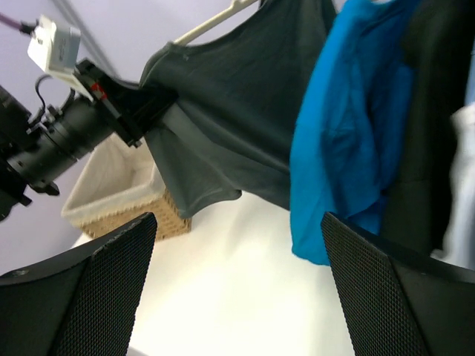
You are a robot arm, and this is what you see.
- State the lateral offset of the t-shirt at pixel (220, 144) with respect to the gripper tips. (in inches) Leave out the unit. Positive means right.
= -1.0
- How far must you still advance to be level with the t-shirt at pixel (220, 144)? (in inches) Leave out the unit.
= 8.1
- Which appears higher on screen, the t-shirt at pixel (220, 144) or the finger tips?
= the t-shirt at pixel (220, 144)
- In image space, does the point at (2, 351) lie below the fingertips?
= yes
